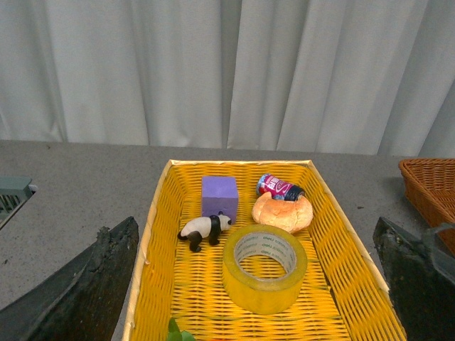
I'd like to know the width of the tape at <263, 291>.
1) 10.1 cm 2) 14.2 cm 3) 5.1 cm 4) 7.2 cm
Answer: 1
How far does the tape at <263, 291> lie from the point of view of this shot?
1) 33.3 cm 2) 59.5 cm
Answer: 1
